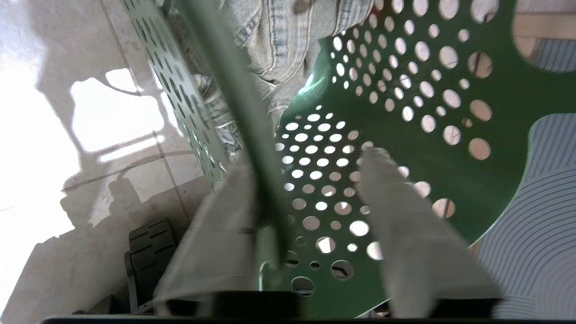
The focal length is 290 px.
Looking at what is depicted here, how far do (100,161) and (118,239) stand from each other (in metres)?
0.122

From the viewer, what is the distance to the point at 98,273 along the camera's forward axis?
42.7 centimetres

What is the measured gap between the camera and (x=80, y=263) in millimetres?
409

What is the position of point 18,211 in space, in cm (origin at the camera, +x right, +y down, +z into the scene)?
(-32.5, 5.5, 35.1)

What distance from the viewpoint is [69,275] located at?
40.4cm

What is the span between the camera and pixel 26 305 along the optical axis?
0.387 meters

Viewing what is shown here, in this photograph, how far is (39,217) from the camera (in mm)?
365

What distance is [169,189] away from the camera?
456 mm

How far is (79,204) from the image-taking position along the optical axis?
1.263 ft

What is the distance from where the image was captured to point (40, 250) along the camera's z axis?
0.376 metres

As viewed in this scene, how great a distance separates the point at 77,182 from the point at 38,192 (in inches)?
1.66

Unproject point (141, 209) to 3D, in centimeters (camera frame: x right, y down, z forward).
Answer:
(-21.8, 6.6, 43.5)

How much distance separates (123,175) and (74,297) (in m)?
0.191

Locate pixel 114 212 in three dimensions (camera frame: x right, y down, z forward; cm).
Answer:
(-24.7, 6.6, 41.4)

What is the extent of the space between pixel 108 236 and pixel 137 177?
9.5 cm

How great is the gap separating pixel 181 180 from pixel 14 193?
0.641ft

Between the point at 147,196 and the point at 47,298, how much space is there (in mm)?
184

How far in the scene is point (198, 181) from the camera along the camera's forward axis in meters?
0.476
